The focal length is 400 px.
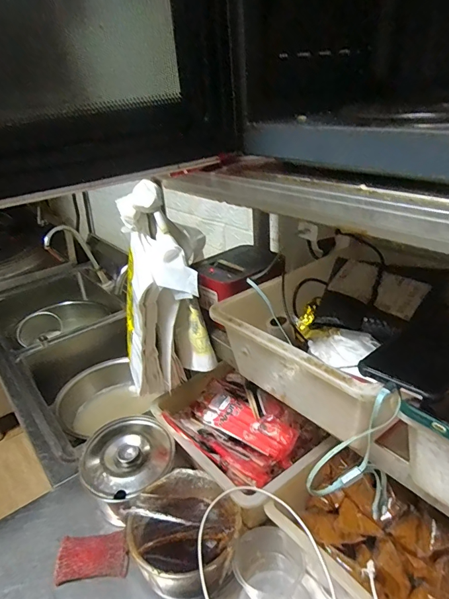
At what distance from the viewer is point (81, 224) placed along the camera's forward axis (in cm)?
186.9

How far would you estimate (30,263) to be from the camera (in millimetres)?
1934

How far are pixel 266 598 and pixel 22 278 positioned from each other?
1.660m

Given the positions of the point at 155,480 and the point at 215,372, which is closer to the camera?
the point at 155,480

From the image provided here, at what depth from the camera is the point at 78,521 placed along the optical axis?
28.37 inches

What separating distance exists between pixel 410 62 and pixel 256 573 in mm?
773

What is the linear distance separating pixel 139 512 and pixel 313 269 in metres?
0.492

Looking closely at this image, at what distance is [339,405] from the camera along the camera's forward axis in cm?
45.8

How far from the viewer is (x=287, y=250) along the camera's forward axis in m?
0.972

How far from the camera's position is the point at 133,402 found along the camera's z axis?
53.16 inches

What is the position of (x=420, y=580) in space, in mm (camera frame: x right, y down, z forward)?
(285, 408, 567)

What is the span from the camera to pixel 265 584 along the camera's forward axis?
57.2cm

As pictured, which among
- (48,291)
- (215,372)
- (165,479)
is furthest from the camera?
(48,291)

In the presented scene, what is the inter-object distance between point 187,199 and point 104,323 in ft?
1.763

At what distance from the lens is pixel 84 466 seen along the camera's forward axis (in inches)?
28.49

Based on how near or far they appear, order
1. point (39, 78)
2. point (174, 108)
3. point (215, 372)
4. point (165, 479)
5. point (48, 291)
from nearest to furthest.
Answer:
point (174, 108)
point (39, 78)
point (165, 479)
point (215, 372)
point (48, 291)

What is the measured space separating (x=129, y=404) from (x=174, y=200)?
688 mm

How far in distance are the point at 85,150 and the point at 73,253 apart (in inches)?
60.67

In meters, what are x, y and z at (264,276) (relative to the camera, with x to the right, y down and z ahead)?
(0.067, -0.038, 0.691)

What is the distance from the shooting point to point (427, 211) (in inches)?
12.89

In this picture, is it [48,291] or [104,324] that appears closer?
[104,324]

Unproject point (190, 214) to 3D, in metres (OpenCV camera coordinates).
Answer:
(-0.103, -0.250, 1.215)

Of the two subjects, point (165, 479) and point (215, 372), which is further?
point (215, 372)
